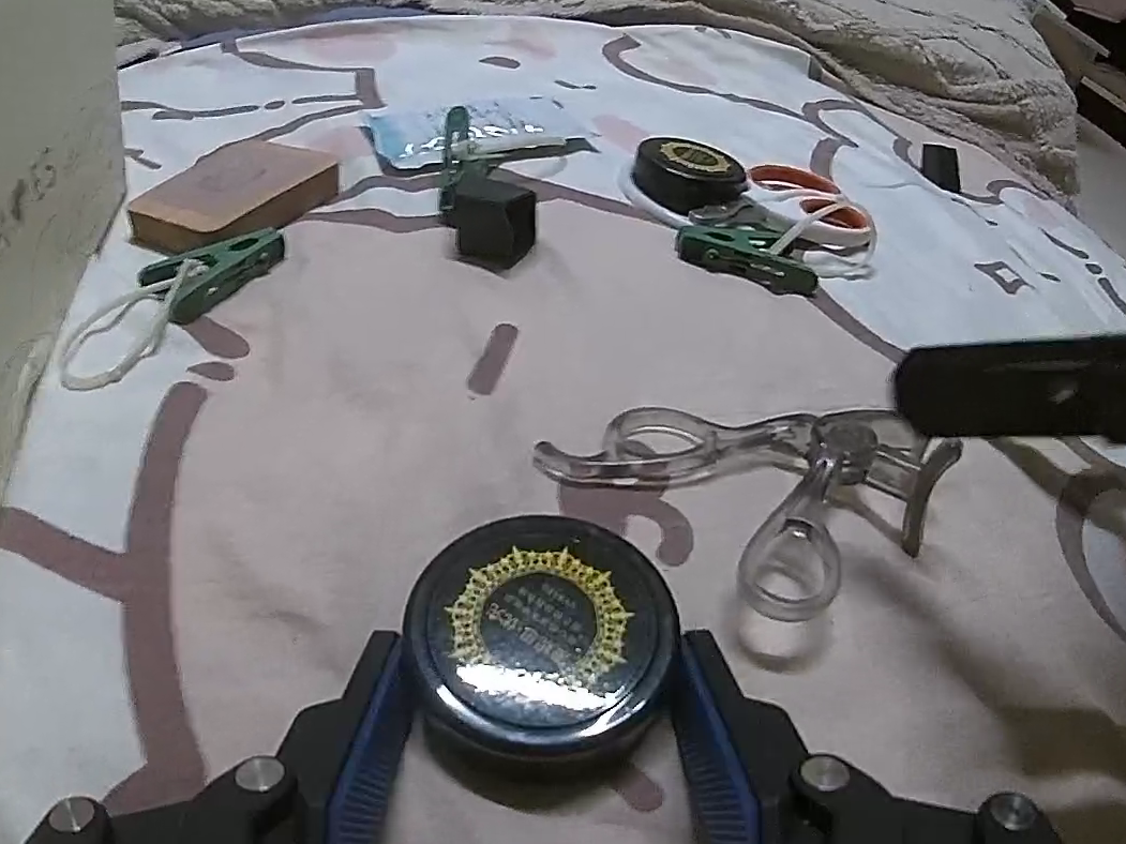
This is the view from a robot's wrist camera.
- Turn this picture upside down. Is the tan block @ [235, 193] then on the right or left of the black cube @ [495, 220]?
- Right
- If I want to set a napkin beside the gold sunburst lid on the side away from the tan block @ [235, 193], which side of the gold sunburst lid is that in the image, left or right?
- Right
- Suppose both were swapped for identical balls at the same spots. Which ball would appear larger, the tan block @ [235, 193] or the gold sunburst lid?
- The gold sunburst lid
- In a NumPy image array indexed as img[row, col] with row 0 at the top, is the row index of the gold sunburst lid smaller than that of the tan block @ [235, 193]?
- No
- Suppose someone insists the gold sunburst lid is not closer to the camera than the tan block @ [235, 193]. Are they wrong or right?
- Wrong
